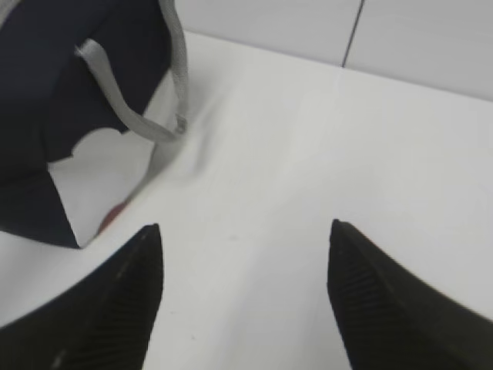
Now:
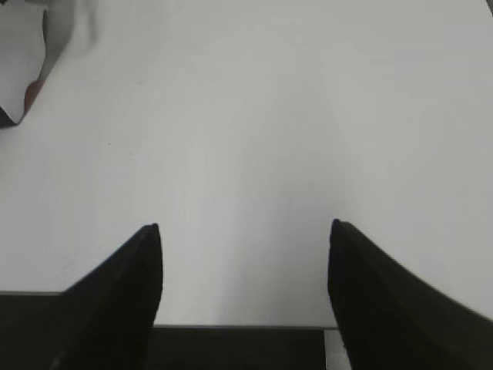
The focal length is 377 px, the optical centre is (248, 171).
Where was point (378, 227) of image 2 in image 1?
out of view
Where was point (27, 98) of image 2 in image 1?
[105, 221]
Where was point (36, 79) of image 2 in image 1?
[123, 200]
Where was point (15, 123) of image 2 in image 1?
[79, 247]
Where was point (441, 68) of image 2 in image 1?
out of view
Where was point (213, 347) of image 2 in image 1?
out of view
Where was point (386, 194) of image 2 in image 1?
out of view
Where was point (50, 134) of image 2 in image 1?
hidden
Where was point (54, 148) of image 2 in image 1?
hidden
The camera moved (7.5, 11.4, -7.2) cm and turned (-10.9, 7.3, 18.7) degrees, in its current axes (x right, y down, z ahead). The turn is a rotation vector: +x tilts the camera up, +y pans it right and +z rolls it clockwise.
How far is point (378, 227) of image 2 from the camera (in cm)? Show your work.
Match in image 1: out of view, so can't triangulate
Estimated depth: about 34.5 cm
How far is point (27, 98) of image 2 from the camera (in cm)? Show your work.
Match in image 1: (105, 221)
Lens distortion: small
Corrected for the turn = (105, 221) rotated by (10.9, -7.3, -18.7) degrees = (64, 204)
Parallax in y = 204 - 98 = 106 px
Pixels from centre = 204 - 171 = 33 px
Depth = (focal length * move down - pixels from centre * move ahead) / parallax = (377 * 11.4 - 33 * (-7.2)) / 106 = (4297.8 - (-237.6)) / 106 = 4535.4 / 106 = 42.8 cm
